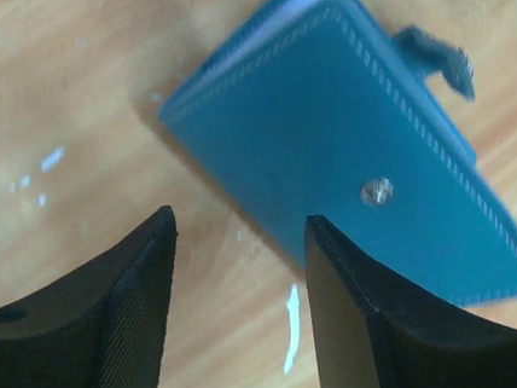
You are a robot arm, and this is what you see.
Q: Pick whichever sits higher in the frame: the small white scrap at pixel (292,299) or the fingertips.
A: the fingertips
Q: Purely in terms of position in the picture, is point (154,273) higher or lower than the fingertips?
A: lower
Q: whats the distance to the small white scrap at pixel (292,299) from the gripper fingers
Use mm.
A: 61 mm
